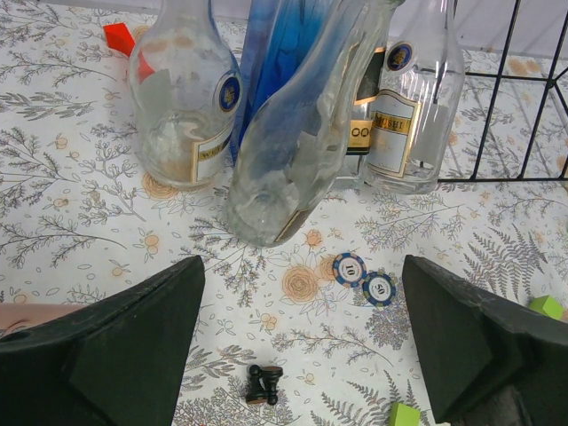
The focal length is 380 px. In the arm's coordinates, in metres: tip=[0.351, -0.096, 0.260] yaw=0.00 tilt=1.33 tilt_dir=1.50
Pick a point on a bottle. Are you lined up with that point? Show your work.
Bottle: at (185, 82)
Going straight down, the gripper lands at: (230, 344)
Error right in the image ≈ -0.066 m
Error up in the image ≈ 0.164 m
Image right, in the arm's axes = (cos(yaw), sin(yaw)) = (cos(0.00), sin(0.00)) = (1.000, 0.000)
Image up, in the arm's axes = (-sin(yaw), cos(yaw)) = (0.000, 1.000)
Move = error right · image right + error up · image up = -0.066 · (1.000, 0.000) + 0.164 · (0.000, 1.000) = (-0.066, 0.164) m
New position = tip + move = (0.351, -0.096) + (-0.066, 0.164) = (0.285, 0.068) m
Length of the move = √((-0.066)² + 0.164²) = 0.177 m
Lined up (within 0.02 m)? 0.177 ≥ 0.02, so no
